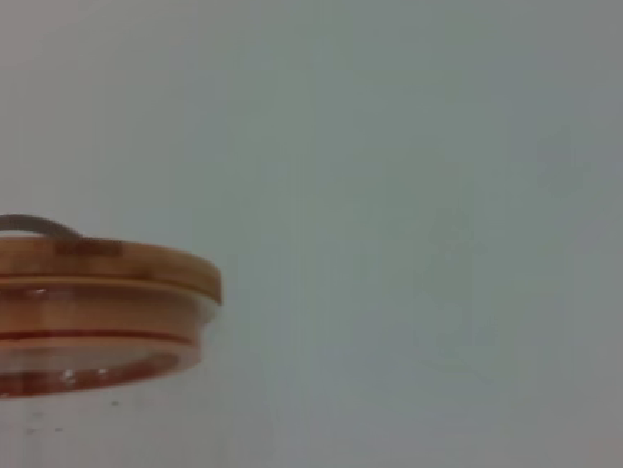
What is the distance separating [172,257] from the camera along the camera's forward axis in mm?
320

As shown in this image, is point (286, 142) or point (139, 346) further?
point (286, 142)

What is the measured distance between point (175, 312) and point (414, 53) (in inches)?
7.23

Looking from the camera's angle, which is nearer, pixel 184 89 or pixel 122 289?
pixel 122 289

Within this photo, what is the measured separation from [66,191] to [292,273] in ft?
0.370

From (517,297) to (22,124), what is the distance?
9.80 inches

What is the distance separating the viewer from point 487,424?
15.81 inches

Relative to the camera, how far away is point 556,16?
1.387ft

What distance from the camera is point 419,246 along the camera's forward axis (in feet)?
1.352

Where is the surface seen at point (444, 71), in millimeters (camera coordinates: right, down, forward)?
(65, -80, 421)

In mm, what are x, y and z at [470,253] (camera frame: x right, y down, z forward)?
(76, 9, 411)

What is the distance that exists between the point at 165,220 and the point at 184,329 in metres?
0.101

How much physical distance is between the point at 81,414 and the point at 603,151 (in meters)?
0.267

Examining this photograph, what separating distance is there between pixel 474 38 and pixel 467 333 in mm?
144

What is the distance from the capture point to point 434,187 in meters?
0.415

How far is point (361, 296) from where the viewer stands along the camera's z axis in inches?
16.14

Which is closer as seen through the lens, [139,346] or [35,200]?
[139,346]

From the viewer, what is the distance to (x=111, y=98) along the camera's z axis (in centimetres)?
42.4

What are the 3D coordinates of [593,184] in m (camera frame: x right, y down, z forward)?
(0.136, -0.024, 0.413)

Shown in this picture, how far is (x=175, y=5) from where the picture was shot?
1.406 feet

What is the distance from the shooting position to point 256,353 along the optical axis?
0.408m
